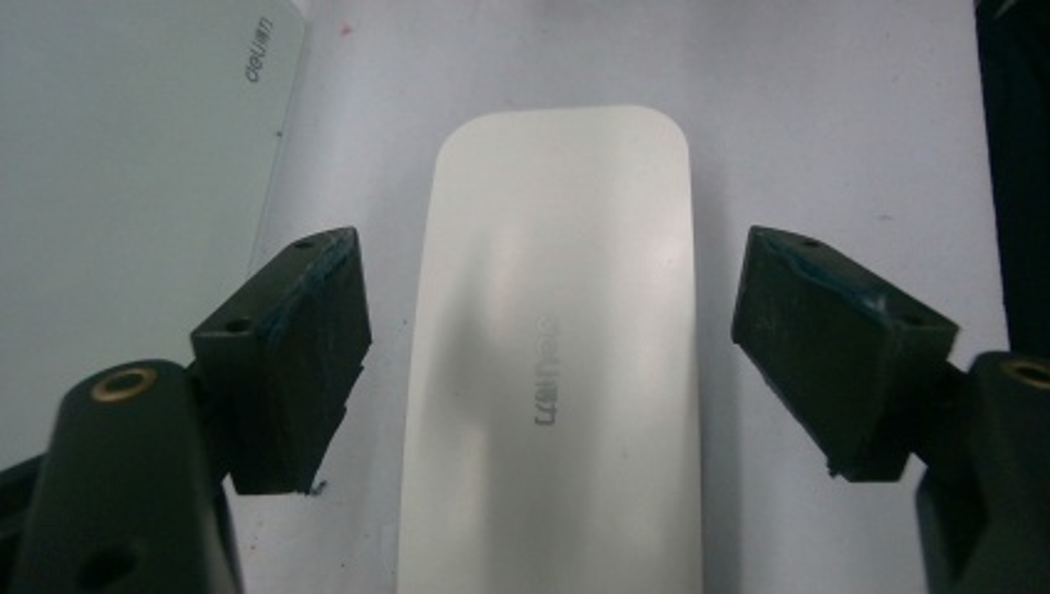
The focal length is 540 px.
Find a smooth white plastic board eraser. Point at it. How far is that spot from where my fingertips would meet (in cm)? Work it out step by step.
Where the fingertips would meet: pixel (549, 274), depth ≈ 10.8 cm
Smooth white plastic board eraser: pixel (553, 481), depth ≈ 10.6 cm
Forward = object depth - fingertip depth = 10.6 - 10.8 = -0.2 cm
Right of the fingertips ≈ 0.1 cm
Down from the fingertips ≈ 4.1 cm
Total distance = √(forward² + right² + down²) = √((-0.2)² + 0.1² + 4.1²) = 4.1 cm
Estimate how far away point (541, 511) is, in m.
0.10
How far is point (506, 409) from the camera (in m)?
0.11
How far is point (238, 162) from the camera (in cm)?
16.2
